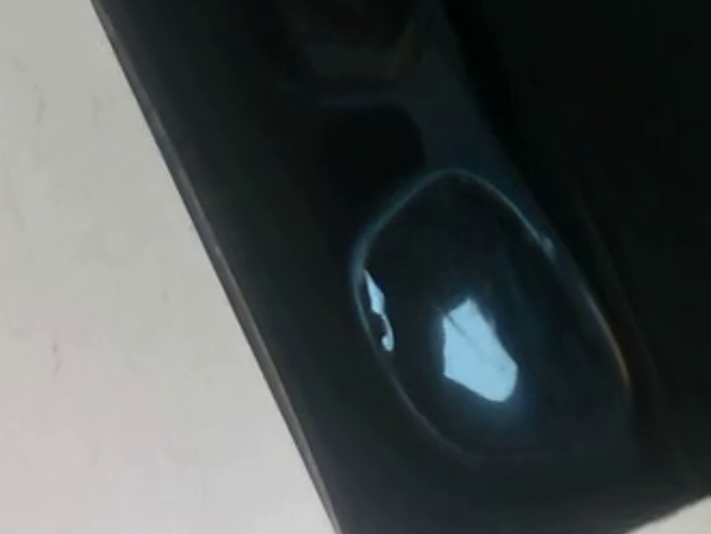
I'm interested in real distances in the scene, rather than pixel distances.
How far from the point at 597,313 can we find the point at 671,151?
0.112 feet

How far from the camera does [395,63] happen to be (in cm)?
24.1

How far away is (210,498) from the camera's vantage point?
0.257 m

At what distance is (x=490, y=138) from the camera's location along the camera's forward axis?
245 mm

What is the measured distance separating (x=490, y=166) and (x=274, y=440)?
6.8cm

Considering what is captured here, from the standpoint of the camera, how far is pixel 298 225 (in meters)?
0.244

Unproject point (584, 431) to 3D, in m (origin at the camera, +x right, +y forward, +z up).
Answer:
(0.045, 0.255, -0.032)

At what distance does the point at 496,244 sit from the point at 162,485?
0.080 metres

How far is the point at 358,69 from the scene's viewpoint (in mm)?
241

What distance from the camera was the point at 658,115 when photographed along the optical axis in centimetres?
24.7

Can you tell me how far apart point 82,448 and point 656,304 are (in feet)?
0.375

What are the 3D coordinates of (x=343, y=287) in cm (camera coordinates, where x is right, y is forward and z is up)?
(-0.2, 24.6, -0.4)

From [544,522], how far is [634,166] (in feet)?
0.234

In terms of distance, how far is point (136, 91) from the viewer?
24.2cm

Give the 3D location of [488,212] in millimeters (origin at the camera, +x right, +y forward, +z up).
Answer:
(25, 247, 11)

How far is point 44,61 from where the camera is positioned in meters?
0.243

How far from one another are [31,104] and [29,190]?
0.016 meters

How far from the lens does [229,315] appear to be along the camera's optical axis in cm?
25.3
